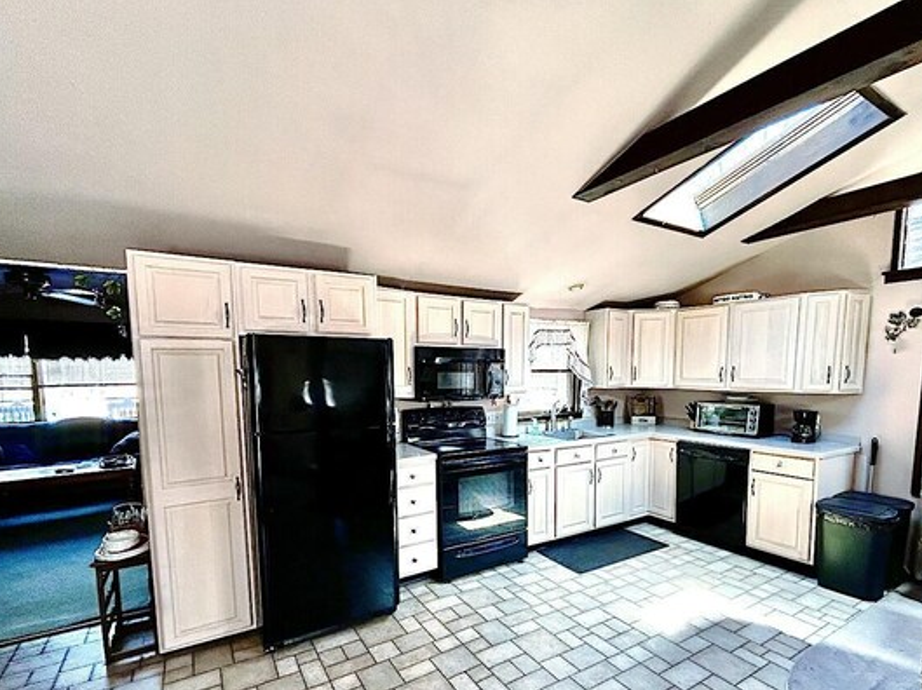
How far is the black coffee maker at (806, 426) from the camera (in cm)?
389.6
